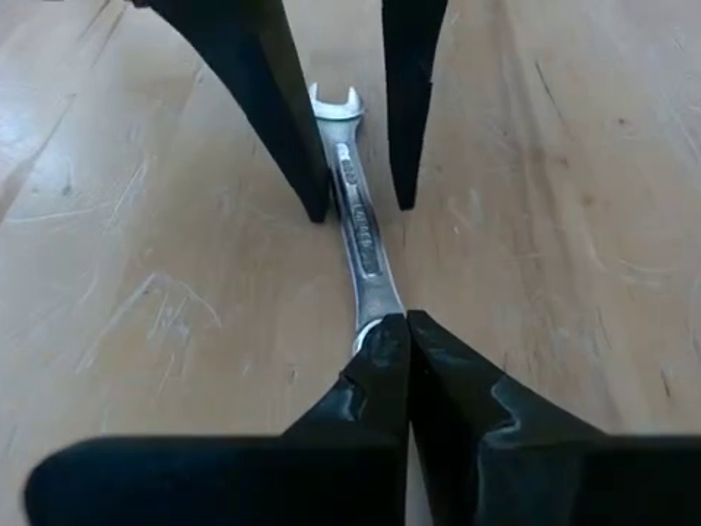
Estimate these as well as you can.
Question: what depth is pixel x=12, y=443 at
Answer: About 8.0 centimetres.

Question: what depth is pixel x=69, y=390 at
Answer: About 8.5 centimetres.

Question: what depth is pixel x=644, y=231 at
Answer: About 9.8 centimetres.

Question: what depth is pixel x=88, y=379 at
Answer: About 8.6 centimetres.

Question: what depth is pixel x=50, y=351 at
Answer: About 8.7 centimetres.

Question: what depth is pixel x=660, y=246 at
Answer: About 9.6 centimetres.

